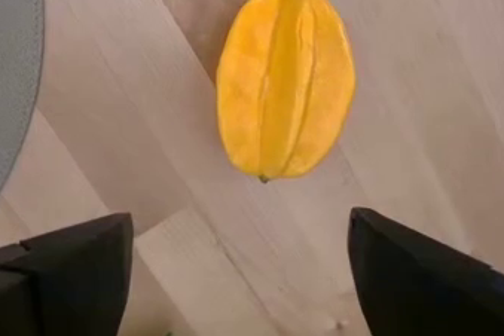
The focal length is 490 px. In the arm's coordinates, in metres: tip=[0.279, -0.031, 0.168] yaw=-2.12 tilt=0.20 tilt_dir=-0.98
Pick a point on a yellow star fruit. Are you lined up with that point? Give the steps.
Yellow star fruit: pixel (286, 82)
Going straight down, the gripper lands at: (176, 134)
Gap right in the image ~ 0.048 m
Gap up in the image ~ 0.032 m
Image right, in the arm's axes = (cos(yaw), sin(yaw)) = (cos(-2.12), sin(-2.12)) = (-0.522, -0.853)
Image up, in the arm's axes = (-sin(yaw), cos(yaw)) = (0.853, -0.522)
Move = gap right * image right + gap up * image up = 0.048 * (-0.522, -0.853) + 0.032 * (0.853, -0.522) = (0.002, -0.058) m
Goal = tip + move = (0.279, -0.031) + (0.002, -0.058) = (0.281, -0.089) m
Length of the move = sqrt(0.002**2 + (-0.058)**2) = 0.058 m
Lined up (within 0.02 m)? 0.058 >= 0.02, so no
